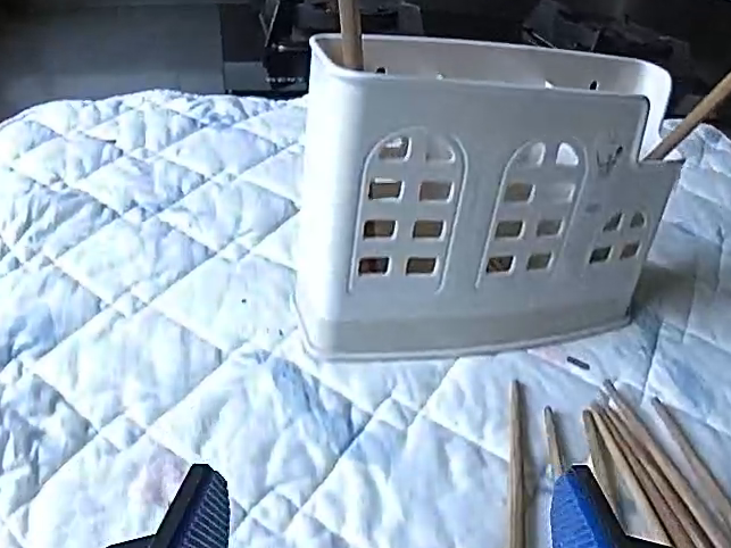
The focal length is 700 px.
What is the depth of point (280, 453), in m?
0.29
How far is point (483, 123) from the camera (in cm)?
28.1
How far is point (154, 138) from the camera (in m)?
0.52
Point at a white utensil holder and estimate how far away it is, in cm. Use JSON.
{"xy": [480, 194], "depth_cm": 30.2}
